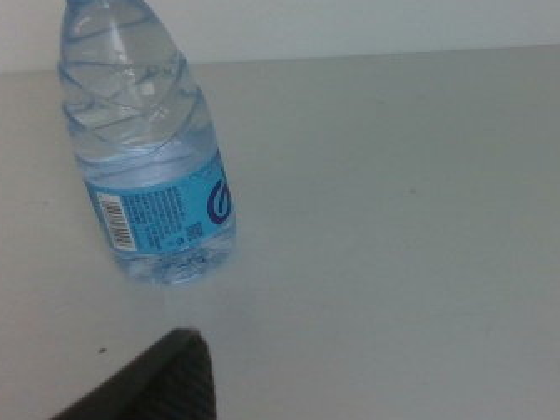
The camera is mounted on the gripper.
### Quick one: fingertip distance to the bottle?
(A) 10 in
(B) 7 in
A

